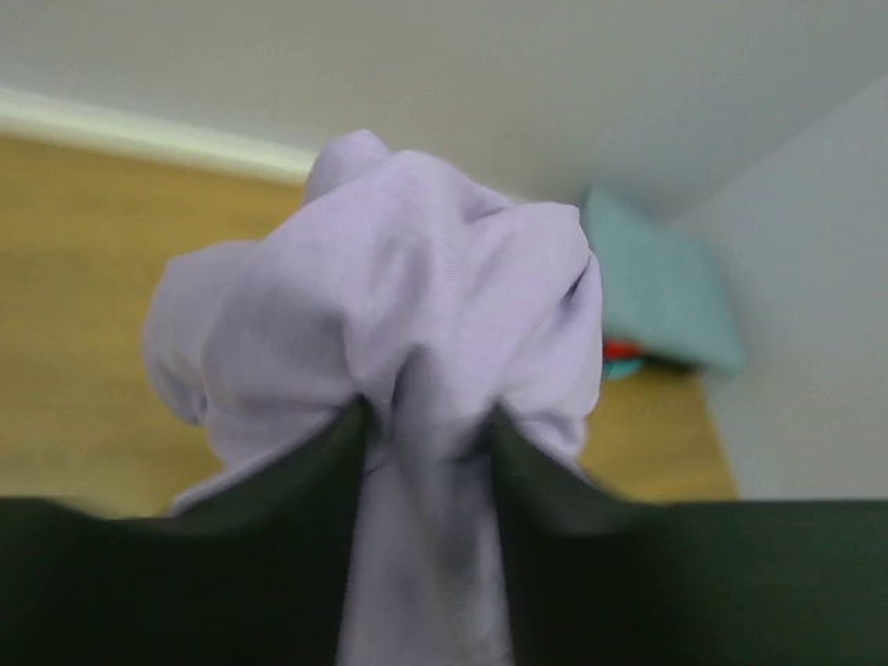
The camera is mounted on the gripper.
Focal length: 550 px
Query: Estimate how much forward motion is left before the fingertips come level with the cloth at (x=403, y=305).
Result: about 0.4 inches
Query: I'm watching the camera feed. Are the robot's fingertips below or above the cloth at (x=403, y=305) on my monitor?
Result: below
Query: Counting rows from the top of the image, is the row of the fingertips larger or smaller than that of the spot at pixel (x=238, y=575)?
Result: smaller
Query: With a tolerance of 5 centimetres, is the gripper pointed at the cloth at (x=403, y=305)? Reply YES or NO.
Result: YES
